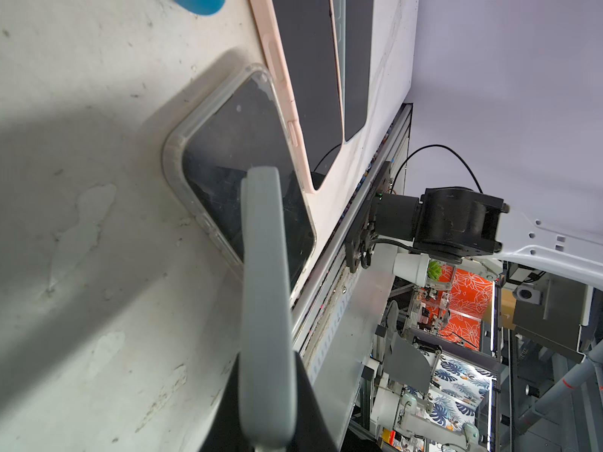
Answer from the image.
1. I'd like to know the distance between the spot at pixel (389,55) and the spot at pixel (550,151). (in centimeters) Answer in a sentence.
Measured in 3D, the distance from the spot at pixel (389,55) to the spot at pixel (550,151) is 42.1 centimeters.
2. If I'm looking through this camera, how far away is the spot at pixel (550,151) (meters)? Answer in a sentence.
Measured from the camera, the spot at pixel (550,151) is 0.558 meters away.
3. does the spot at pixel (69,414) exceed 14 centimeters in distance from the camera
no
